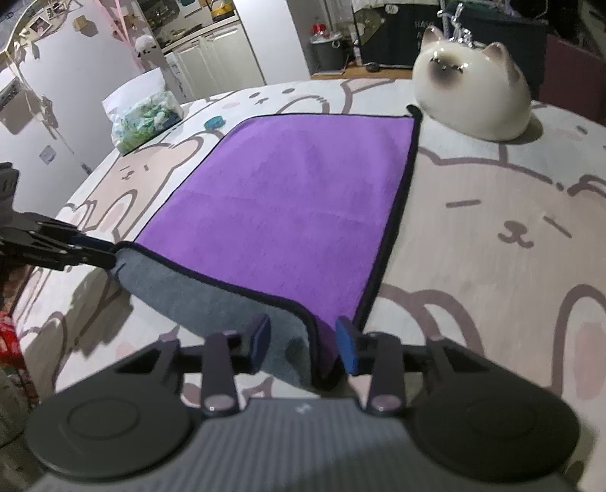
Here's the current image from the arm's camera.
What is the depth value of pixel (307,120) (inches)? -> It's roughly 14.7 in from the lens.
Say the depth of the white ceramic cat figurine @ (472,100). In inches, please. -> About 9.4 in.
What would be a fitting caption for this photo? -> Robot grippers work at a table where a purple cloth has one edge folded over.
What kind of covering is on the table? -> The table has a pale covering printed with cartoon animals.
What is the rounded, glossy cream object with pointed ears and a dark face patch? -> A cat-shaped ornament or holder
